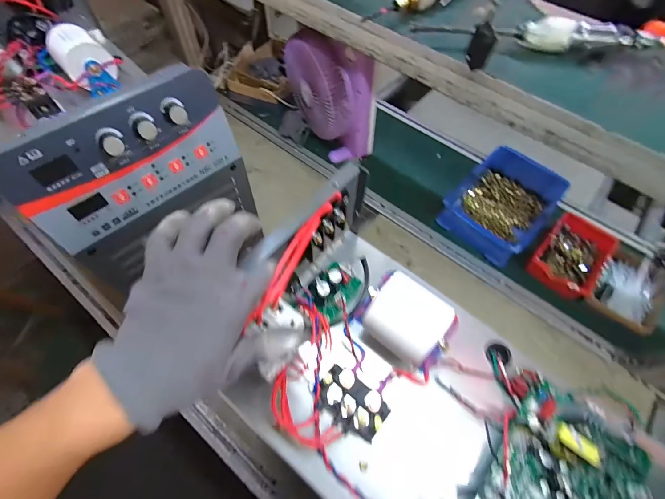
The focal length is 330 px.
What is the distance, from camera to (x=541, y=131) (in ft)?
1.738

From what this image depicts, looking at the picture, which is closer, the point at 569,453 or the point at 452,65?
the point at 569,453

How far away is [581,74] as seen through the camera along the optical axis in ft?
1.837

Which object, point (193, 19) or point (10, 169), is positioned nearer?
point (10, 169)

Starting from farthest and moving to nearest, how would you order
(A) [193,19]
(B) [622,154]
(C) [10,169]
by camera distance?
1. (A) [193,19]
2. (B) [622,154]
3. (C) [10,169]

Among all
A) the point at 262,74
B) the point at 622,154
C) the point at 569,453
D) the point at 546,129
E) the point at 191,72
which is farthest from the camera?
the point at 262,74

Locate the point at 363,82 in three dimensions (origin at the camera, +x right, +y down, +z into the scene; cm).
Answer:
(7.0, -37.2, 74.8)

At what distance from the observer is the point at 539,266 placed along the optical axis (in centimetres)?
77.6

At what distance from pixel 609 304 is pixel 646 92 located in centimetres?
44.9

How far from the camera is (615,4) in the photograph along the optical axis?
0.867 m

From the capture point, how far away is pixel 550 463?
11.76 inches

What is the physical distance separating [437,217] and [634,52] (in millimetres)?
450

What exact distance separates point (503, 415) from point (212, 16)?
56.82 inches

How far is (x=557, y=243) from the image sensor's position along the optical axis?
2.665 feet

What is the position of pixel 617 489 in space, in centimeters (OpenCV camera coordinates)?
(26.4, 22.3, 29.7)

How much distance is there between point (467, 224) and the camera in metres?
0.804

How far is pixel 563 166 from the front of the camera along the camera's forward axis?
3.168ft

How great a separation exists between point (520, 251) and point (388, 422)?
0.516m

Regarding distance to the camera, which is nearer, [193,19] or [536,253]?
[536,253]

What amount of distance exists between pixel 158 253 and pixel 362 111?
0.696 metres

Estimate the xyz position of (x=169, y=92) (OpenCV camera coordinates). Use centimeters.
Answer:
(-19.4, -18.6, 39.9)

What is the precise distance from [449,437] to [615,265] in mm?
700

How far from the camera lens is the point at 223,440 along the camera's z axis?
24.11 inches
